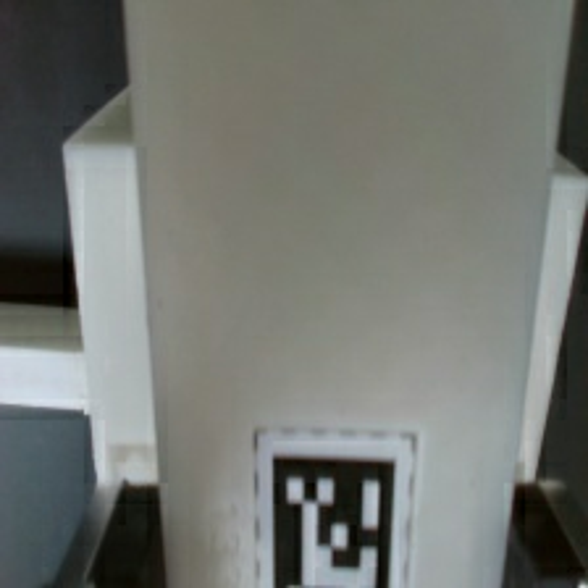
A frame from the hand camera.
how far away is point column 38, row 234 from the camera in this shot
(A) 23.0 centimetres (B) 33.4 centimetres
(A)

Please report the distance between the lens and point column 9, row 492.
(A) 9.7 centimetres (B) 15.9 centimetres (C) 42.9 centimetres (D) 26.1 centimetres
(D)

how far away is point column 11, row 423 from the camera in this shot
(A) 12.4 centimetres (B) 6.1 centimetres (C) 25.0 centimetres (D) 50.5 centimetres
(C)

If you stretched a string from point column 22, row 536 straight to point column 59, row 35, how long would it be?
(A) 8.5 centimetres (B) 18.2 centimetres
(B)

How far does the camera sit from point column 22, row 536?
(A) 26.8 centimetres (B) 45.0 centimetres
(A)

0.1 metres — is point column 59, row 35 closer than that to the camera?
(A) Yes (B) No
(B)

